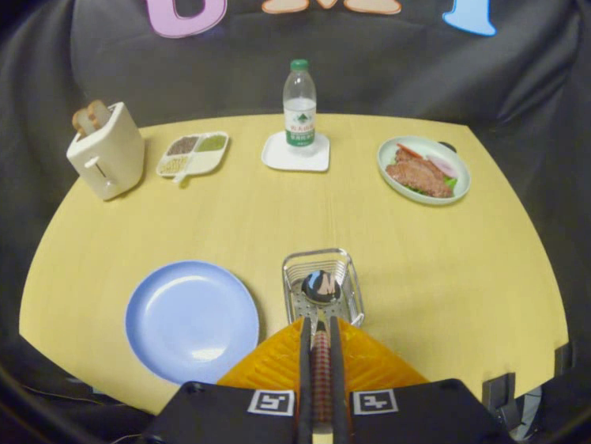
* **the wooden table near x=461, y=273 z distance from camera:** 13 in
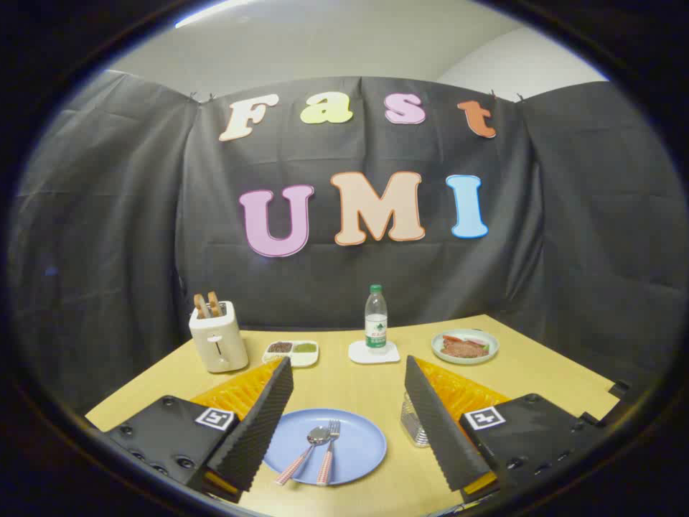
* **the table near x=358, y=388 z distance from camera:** 18 in
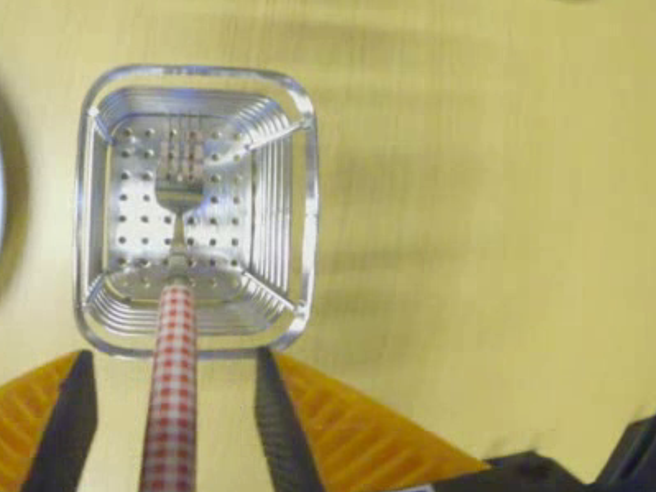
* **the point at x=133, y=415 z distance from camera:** 10 in
